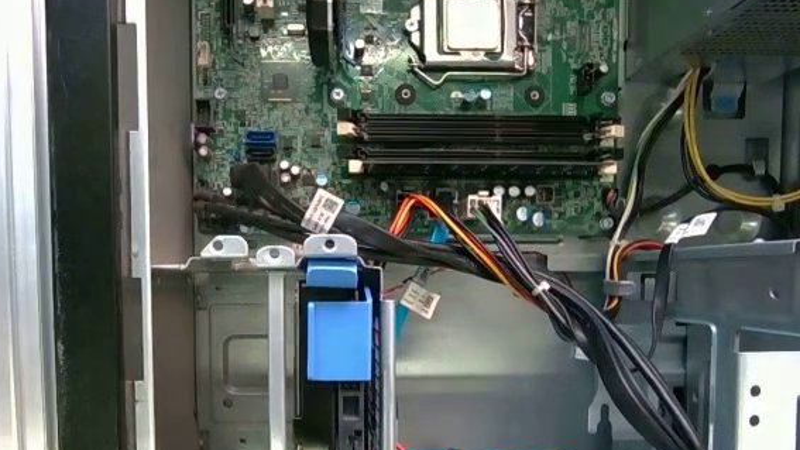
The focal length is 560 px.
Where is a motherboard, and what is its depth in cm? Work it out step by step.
Location: (456, 82)
Endpoints: (195, 100), (617, 100)
Size in the image = 617 - 195 = 422 px
Real size ≈ 24.0 cm
Distance = focal length × real size / size in the image = 560 × 24.0 / 422 = 31.8 cm
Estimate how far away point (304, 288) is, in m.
0.186
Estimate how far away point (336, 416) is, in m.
0.191
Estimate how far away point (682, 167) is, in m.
0.334
